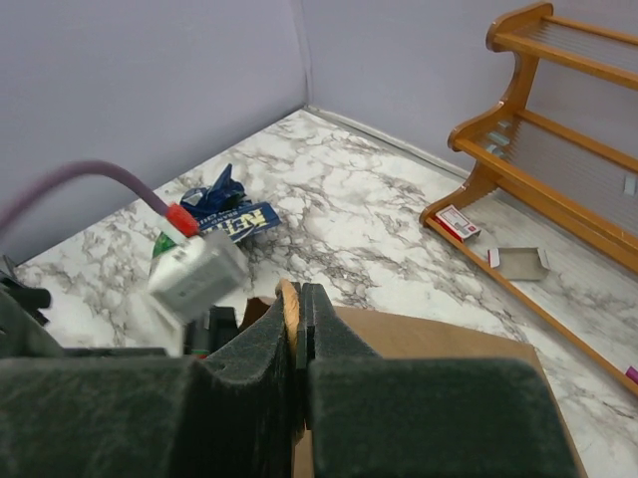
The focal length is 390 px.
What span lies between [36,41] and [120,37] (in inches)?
4.96

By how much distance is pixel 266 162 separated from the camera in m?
0.848

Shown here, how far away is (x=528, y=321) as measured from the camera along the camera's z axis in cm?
53.0

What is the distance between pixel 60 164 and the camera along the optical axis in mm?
715

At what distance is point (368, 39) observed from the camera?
2.515 ft

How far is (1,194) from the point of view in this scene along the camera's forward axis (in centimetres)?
67.7

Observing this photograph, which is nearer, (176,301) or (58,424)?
(58,424)

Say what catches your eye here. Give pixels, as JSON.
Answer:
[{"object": "bag", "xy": [439, 344]}]

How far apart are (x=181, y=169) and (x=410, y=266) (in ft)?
1.852

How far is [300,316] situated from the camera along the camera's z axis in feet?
0.348

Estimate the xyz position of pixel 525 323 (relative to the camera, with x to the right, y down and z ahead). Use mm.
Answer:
(278, 112, 528)

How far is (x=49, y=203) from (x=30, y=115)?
0.549 ft

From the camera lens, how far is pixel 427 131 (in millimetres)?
785

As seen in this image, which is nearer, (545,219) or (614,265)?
(614,265)

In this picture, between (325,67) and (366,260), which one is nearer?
(366,260)

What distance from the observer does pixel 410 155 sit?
0.812m

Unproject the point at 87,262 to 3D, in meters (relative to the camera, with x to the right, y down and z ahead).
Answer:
(-0.421, 0.039, 0.701)

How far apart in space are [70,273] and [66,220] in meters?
0.144
